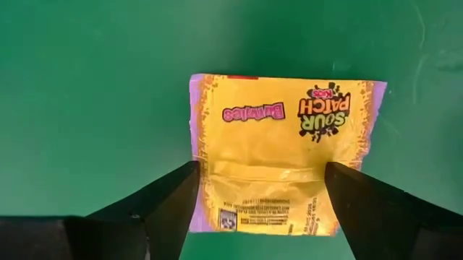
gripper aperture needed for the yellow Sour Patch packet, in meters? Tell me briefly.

Somewhere near 0.073 m.

